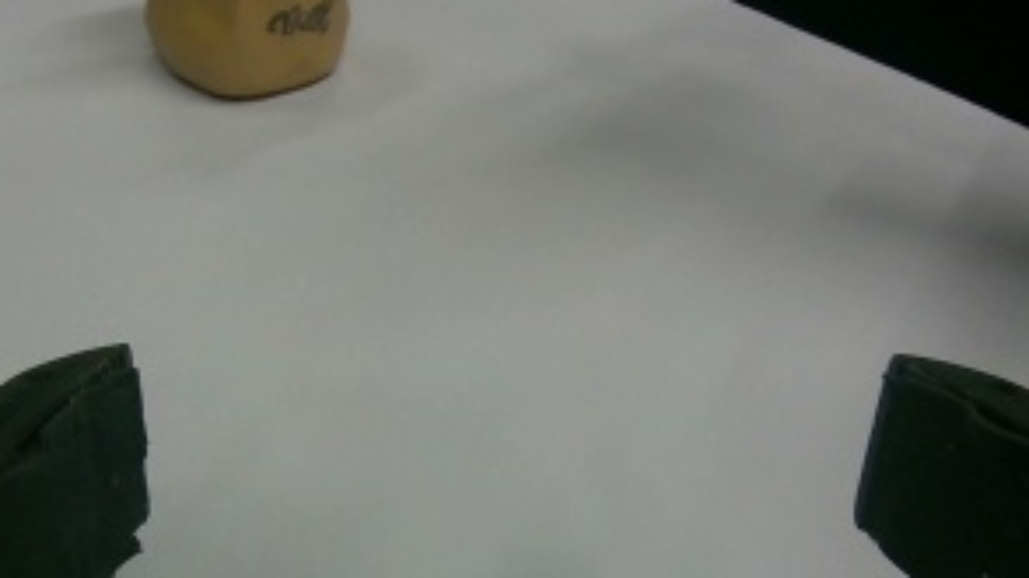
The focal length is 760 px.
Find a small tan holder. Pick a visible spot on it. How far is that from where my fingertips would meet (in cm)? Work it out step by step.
Where the fingertips would meet: pixel (495, 404), depth ~ 11.4 cm
Small tan holder: pixel (250, 15), depth ~ 28.9 cm
Ahead = object depth - fingertip depth = 28.9 - 11.4 = 17.5 cm
Right of the fingertips ~ -7.9 cm
Down from the fingertips ~ -13.7 cm
Straight-line distance = sqrt(ahead**2 + right**2 + down**2) = sqrt(17.5**2 + (-7.9)**2 + (-13.7)**2) = 23.6 cm
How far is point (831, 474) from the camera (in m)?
0.229
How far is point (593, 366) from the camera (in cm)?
24.3
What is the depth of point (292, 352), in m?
0.223
